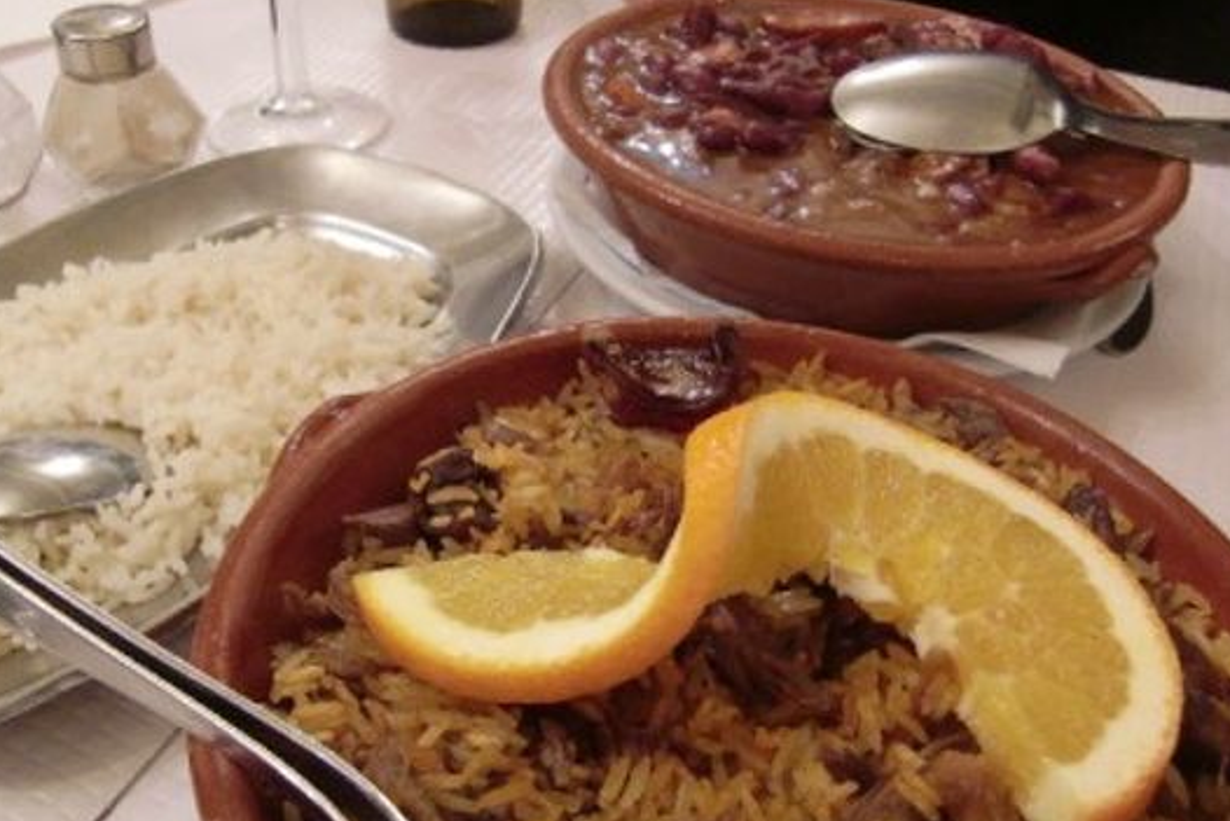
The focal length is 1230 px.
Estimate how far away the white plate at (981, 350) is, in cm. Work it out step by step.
Edges: (553, 221), (1142, 343)
Actual size ≈ 21.9 cm
Size in the image = sqrt((1142 - 553)^2 + (343 - 221)^2) = 602 px
Depth = focal length * actual size / size in the image = 1230 * 21.9 / 602 = 44.7 cm
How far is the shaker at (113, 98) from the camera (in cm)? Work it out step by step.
Edges: (115, 3), (115, 191)
Actual size ≈ 6.9 cm
Size in the image = 191 - 3 = 188 px
Depth = focal length * actual size / size in the image = 1230 * 6.9 / 188 = 45.1 cm
